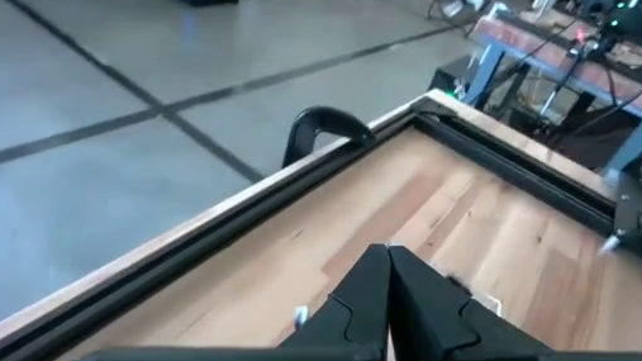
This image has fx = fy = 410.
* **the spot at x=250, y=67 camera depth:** 251.6 centimetres.
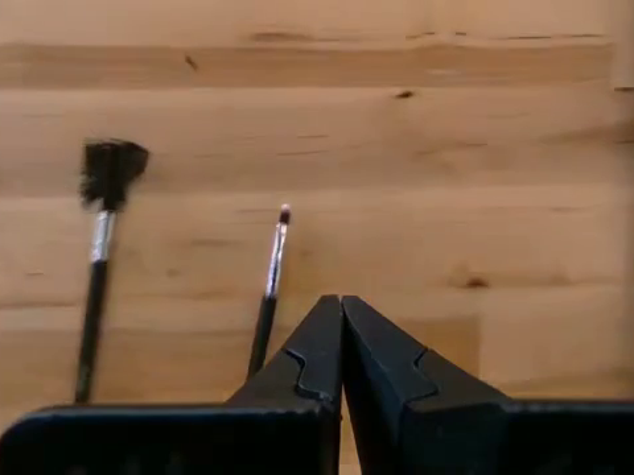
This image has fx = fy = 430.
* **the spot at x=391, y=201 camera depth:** 19.0 centimetres.
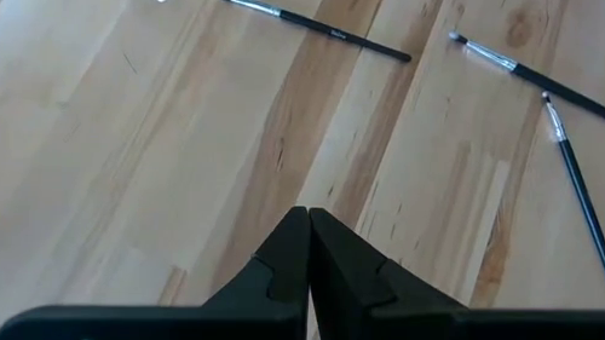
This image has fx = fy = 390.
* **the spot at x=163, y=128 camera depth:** 27.0 centimetres.
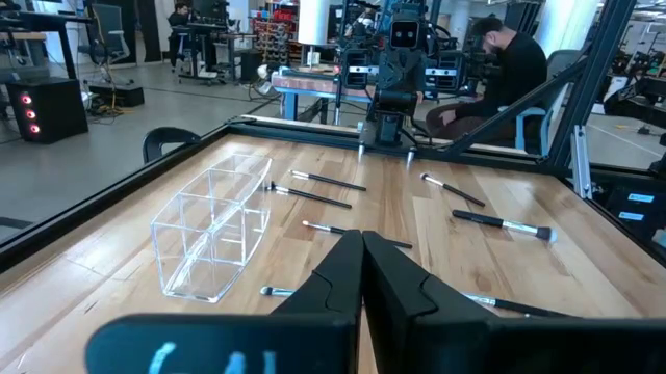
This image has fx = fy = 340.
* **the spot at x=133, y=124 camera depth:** 338.7 centimetres.
